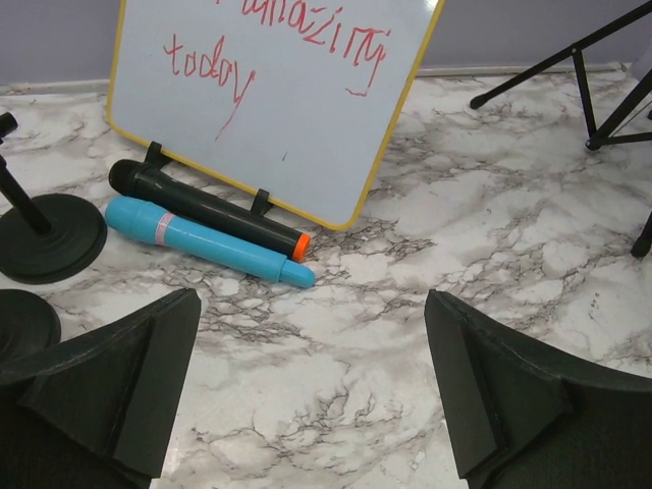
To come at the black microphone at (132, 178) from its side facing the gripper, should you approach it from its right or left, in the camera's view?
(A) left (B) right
(B) right

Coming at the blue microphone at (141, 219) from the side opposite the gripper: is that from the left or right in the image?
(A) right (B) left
(B) left

